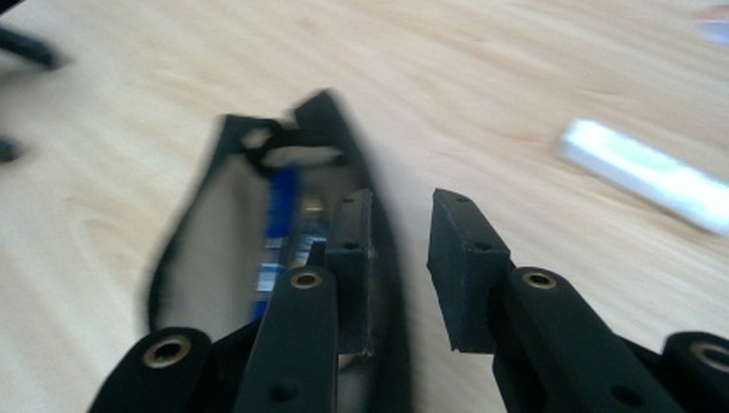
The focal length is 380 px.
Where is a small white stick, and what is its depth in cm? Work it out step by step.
Position in the image: (645, 176)
Edge pixels: (640, 195), (661, 152)
Span in pixels = sqrt((661 - 640)**2 + (195 - 152)**2) = 48 px
True span ~ 2.5 cm
Depth = focal length * true span / span in pixels = 380 * 2.5 / 48 = 19.8 cm
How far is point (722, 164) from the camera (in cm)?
21.9
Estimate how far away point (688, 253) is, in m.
0.198
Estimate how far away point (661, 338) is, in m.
0.182
